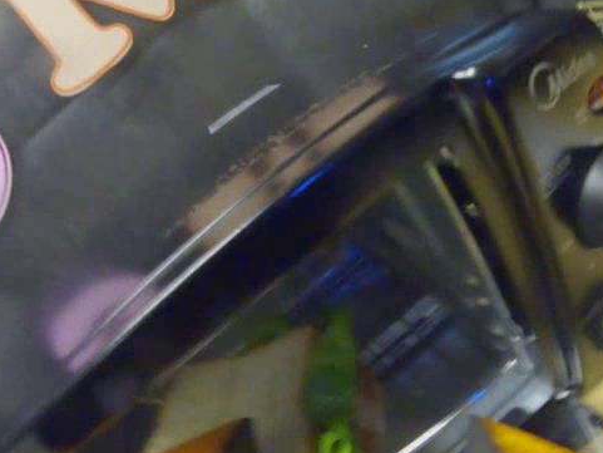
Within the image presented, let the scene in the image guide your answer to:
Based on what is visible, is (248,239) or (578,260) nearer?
(248,239)

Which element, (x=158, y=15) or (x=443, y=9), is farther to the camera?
(x=443, y=9)

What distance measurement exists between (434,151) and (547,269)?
5.6 centimetres

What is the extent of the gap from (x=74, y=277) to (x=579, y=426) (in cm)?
62.7

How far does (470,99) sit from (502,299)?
3.28 inches

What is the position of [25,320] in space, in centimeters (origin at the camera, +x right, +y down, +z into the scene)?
(-46.0, 15.7, 54.4)

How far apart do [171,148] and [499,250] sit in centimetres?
48.8

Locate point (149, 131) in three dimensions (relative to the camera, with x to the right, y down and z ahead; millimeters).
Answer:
(-201, -144, 502)

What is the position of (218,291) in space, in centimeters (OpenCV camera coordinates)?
(-1.7, 1.5, 8.2)

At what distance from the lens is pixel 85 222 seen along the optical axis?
20.61 inches

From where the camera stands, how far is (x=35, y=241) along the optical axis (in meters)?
0.511

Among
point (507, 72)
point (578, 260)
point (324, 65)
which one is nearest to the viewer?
point (507, 72)

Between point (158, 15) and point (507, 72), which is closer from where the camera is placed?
point (507, 72)

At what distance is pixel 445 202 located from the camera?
0.361 ft

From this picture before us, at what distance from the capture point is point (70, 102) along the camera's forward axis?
45.8 cm

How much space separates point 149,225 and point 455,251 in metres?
0.496

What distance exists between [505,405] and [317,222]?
0.504 feet

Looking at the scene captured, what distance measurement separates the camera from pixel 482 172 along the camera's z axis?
9.0cm

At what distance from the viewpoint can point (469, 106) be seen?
80 mm

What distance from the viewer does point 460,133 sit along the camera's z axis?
0.085m

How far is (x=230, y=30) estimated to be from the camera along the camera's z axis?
1.560 feet

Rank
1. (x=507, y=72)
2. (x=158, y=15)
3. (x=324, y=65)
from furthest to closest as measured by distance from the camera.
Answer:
(x=324, y=65) → (x=158, y=15) → (x=507, y=72)

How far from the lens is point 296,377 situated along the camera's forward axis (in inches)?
5.72
